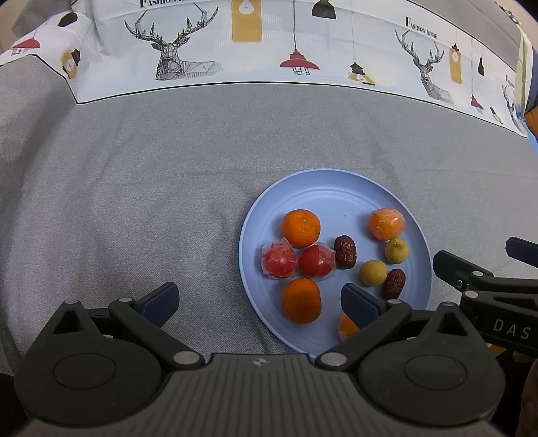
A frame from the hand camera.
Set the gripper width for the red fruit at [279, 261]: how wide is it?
Around 3.0 cm
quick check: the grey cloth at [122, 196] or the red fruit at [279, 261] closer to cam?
The red fruit
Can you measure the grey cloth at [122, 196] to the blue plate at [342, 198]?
Around 24.7 cm
